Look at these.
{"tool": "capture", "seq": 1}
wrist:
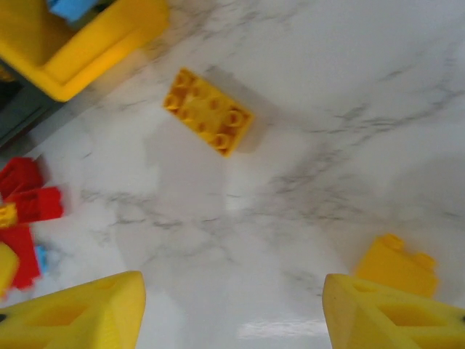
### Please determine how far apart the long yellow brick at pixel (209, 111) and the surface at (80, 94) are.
About 16.2 centimetres.

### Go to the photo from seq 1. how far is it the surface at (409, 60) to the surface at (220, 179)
Around 13.0 centimetres, point to point.

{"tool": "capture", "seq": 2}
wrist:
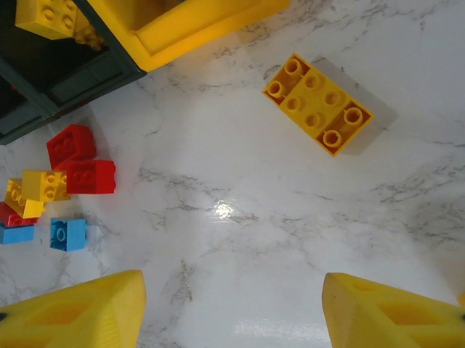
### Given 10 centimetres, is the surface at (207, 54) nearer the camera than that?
no

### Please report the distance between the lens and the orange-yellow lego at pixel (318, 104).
Around 16.8 centimetres.

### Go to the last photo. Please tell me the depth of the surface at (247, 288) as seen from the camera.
Approximately 21.0 centimetres.

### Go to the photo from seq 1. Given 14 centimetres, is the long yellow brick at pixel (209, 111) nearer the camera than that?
no

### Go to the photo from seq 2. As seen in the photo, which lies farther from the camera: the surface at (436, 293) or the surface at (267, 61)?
The surface at (267, 61) lies farther out.

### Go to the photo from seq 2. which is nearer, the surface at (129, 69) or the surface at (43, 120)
The surface at (129, 69) is nearer the lens.

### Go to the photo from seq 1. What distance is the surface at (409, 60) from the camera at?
Its depth is about 14.5 centimetres.

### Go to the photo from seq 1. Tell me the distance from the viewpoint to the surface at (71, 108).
The camera is 27.9 centimetres from the surface at (71, 108).

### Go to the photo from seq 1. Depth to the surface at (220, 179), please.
The surface at (220, 179) sits about 20.2 centimetres away.

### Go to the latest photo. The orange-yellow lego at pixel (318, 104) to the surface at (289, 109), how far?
About 1.7 centimetres apart.

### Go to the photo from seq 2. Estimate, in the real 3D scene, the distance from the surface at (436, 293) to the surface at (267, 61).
Best guess: 17.8 centimetres.

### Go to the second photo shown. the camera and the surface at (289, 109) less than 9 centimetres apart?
no

